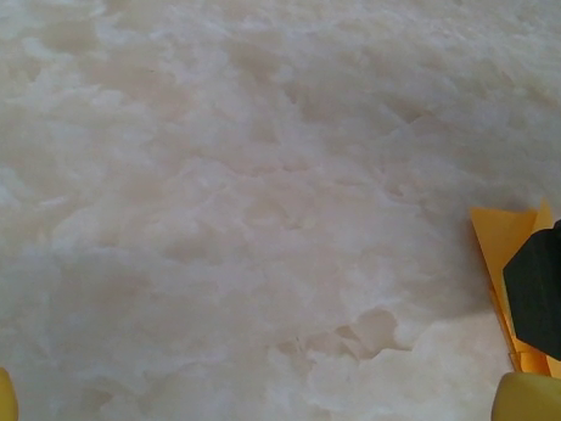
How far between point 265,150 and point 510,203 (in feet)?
0.629

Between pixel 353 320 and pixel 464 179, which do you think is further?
pixel 464 179

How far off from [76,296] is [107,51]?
18.1 cm

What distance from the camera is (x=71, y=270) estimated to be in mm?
238

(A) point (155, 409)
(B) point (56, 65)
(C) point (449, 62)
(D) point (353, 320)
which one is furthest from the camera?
(C) point (449, 62)

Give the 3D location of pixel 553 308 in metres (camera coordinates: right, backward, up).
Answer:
(0.124, -0.224, -0.045)

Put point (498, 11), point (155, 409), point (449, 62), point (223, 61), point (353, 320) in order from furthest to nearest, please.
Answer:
point (498, 11), point (449, 62), point (223, 61), point (353, 320), point (155, 409)

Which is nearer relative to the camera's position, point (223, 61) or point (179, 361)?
point (179, 361)

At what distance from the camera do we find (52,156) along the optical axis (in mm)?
269

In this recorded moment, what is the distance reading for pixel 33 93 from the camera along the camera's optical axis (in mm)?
289

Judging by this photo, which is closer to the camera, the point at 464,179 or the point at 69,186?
the point at 69,186

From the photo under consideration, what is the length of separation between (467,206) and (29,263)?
29.0 cm

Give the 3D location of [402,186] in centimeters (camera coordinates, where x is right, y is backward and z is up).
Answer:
(8.5, -34.4, 1.7)

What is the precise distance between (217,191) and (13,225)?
0.376 feet

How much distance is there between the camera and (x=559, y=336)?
220 millimetres

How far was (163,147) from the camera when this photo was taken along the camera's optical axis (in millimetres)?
297

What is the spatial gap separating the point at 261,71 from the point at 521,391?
314 millimetres

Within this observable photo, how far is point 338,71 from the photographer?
39.3 centimetres

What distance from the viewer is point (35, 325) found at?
0.218 m

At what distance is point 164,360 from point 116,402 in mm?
29

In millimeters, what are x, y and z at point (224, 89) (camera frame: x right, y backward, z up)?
(-40, -342, 86)

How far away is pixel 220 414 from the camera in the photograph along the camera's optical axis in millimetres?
223

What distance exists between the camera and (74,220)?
0.252 meters
